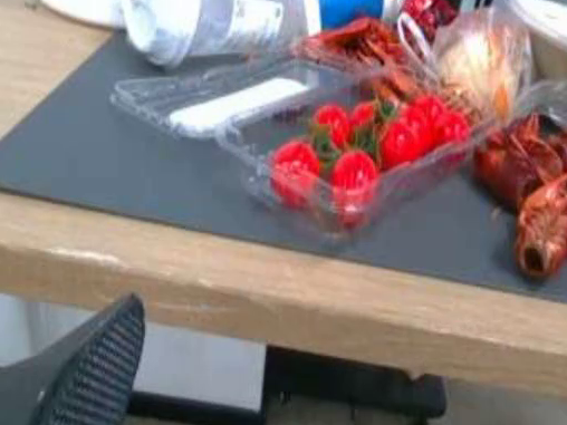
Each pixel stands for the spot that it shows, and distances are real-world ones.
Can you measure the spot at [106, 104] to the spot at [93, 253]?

about 0.140 meters

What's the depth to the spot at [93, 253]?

about 0.245 meters

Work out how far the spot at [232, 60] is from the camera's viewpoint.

about 0.461 meters

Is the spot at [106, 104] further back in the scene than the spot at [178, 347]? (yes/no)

no

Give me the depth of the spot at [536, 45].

about 0.443 meters

